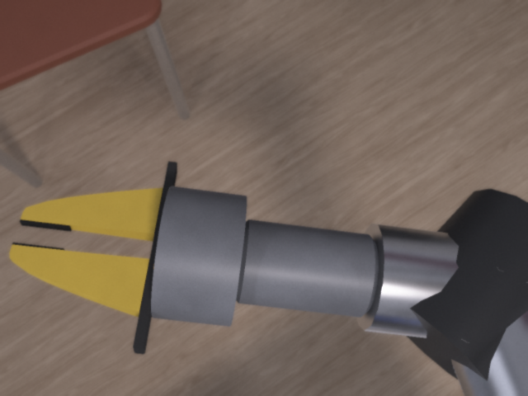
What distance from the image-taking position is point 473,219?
13.10 inches

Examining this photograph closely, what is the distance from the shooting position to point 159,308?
0.307m

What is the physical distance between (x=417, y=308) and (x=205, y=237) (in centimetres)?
12.2

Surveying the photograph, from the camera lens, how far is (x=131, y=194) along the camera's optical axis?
13.51 inches

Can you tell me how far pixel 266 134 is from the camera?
136.3cm

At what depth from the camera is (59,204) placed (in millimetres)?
336

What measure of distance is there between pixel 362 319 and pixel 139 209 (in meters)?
0.149

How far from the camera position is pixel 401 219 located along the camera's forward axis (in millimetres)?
1312

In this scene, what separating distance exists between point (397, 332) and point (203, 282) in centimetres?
11.9

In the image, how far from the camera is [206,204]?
0.312m

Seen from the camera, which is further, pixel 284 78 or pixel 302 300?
pixel 284 78

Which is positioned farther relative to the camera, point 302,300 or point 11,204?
point 11,204

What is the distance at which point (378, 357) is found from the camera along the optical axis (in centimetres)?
123.8

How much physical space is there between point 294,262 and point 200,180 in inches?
40.85

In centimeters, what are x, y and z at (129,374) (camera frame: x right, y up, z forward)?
(-29.1, -38.0, 123.1)

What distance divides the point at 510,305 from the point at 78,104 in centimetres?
125.7

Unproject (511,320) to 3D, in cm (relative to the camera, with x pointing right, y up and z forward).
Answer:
(13.2, -6.6, 30.5)

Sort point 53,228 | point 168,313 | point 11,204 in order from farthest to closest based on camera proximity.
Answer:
point 11,204 > point 53,228 > point 168,313

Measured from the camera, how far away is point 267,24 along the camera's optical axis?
1434 millimetres

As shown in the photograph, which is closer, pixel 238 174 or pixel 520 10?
pixel 238 174

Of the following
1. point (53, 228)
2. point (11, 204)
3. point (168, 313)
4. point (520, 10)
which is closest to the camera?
point (168, 313)

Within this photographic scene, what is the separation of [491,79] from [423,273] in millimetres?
1227

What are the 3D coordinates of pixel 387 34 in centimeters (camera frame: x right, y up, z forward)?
(30.9, 41.0, 142.7)
